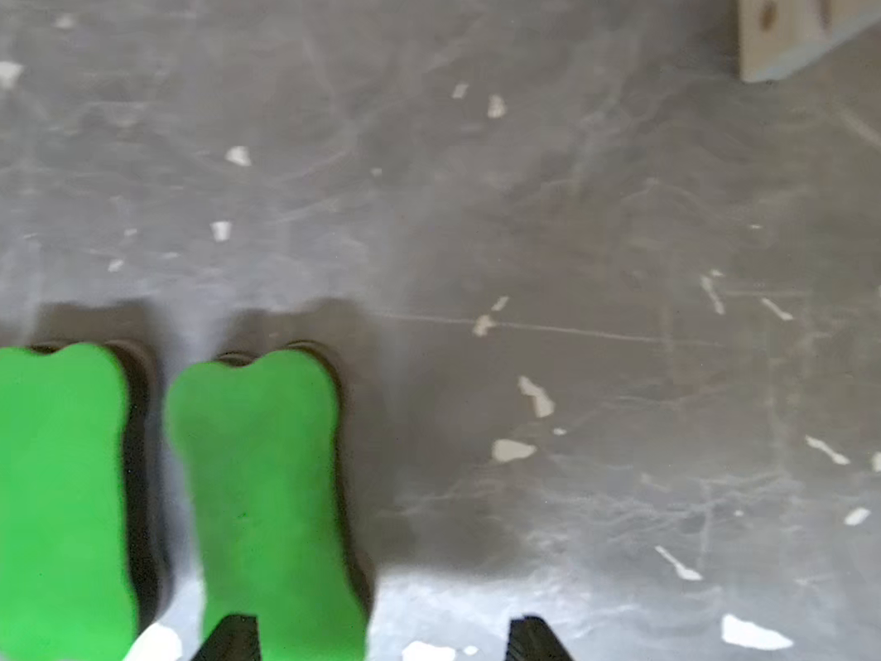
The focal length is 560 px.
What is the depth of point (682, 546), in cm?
13.6
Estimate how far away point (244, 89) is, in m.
0.141
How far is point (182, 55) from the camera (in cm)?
14.2
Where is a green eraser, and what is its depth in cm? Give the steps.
Position in the image: (252, 419)
Endpoints: (197, 532), (338, 514)
Span in the image = sqrt((338 - 197)**2 + (532 - 514)**2) = 142 px
Real span ~ 3.3 cm
Depth = focal length * real span / span in the image = 560 * 3.3 / 142 = 13.0 cm
